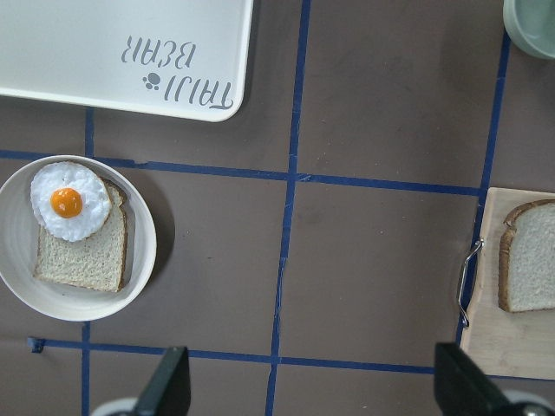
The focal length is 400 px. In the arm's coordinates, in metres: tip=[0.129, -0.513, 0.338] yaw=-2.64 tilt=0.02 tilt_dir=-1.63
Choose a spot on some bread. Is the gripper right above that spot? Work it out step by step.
Bread: at (526, 246)
Where the gripper would land: (286, 229)
Offset right in the picture ≈ 0.285 m
Offset up in the picture ≈ -0.024 m
Picture right, in the arm's axes = (cos(yaw), sin(yaw)) = (cos(-2.64), sin(-2.64)) = (-0.877, -0.481)
Picture up, in the arm's axes = (-sin(yaw), cos(yaw)) = (0.481, -0.877)
Move = offset right × picture right + offset up × picture up = 0.285 × (-0.877, -0.481) + (-0.024) × (0.481, -0.877) = (-0.261, -0.116) m
Target = tip + move = (0.129, -0.513) + (-0.261, -0.116) = (-0.132, -0.629) m
Length of the move = √((-0.261)² + (-0.116)²) = 0.286 m
Lined up (within 0.02 m)? 0.286 ≥ 0.02, so no
